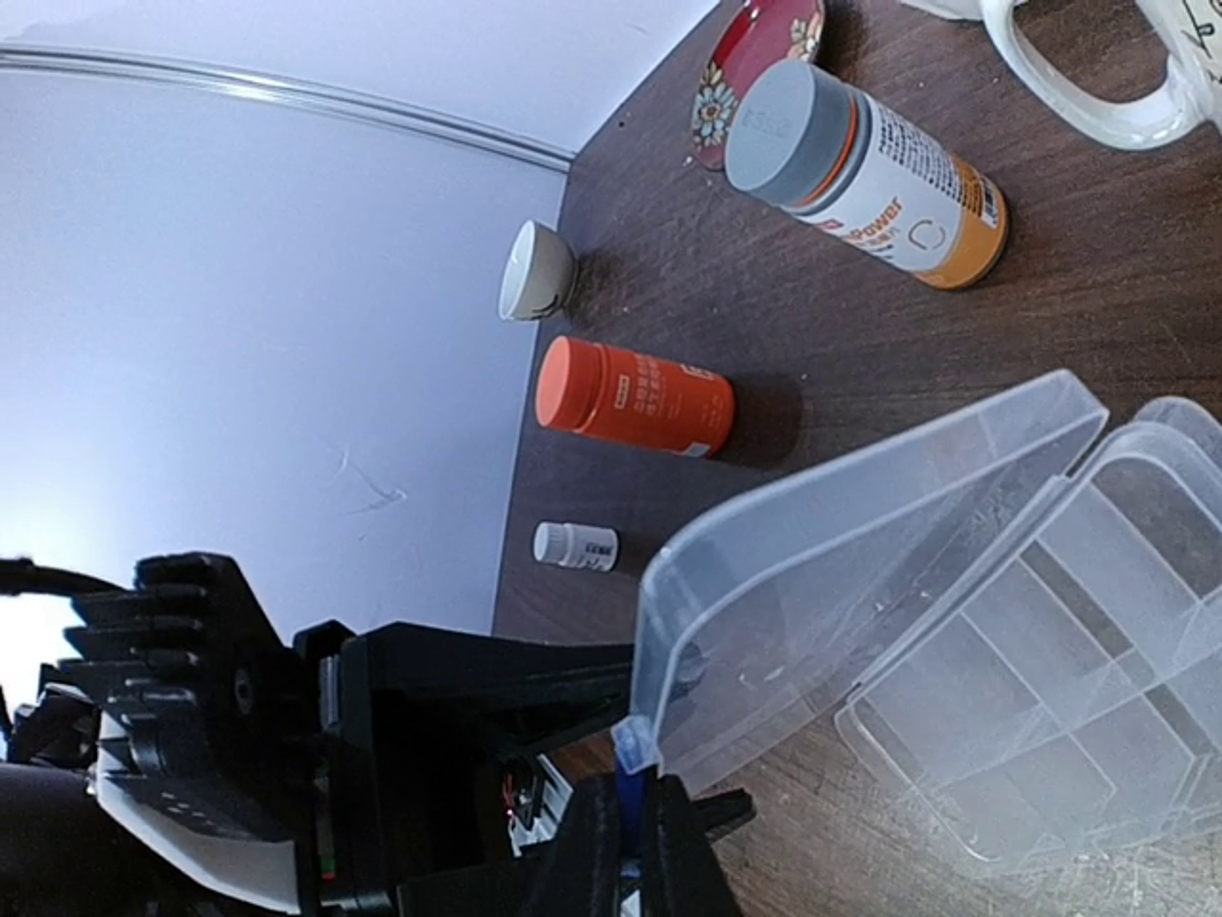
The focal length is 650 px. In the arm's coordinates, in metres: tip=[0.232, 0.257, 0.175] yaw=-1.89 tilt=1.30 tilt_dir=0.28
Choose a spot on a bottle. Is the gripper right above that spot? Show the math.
Bottle: pixel (816, 148)
Spot straight below the gripper: (631, 800)
Gap right in the image ≈ 0.023 m
Gap up in the image ≈ 0.171 m
Image right, in the arm's axes = (cos(yaw), sin(yaw)) = (cos(-1.89), sin(-1.89)) = (-0.314, -0.949)
Image up, in the arm's axes = (-sin(yaw), cos(yaw)) = (0.949, -0.314)
Move = gap right × image right + gap up × image up = 0.023 × (-0.314, -0.949) + 0.171 × (0.949, -0.314) = (0.155, -0.076) m
New position = tip + move = (0.232, 0.257) + (0.155, -0.076) = (0.387, 0.181) m
Distance to move = √(0.155² + (-0.076)²) = 0.173 m
Lined up (within 0.02 m)? 0.173 ≥ 0.02, so no
